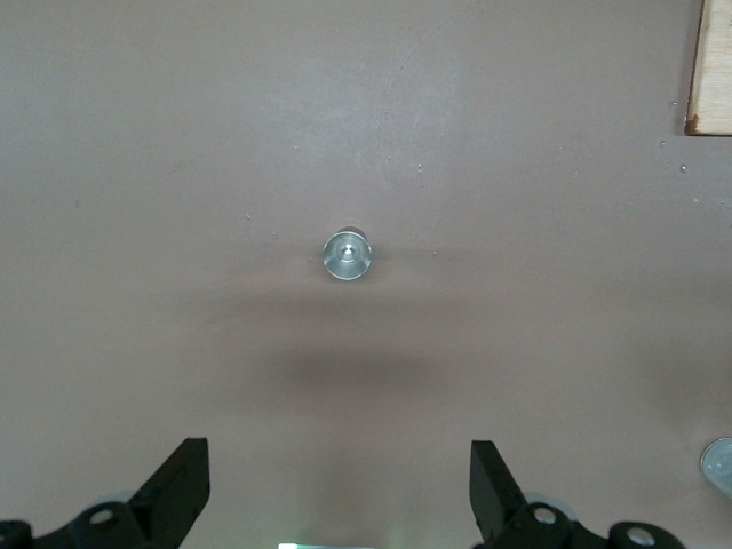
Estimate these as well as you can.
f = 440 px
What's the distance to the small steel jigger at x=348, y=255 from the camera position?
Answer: Roughly 439 millimetres
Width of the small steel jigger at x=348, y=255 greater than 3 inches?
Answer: No
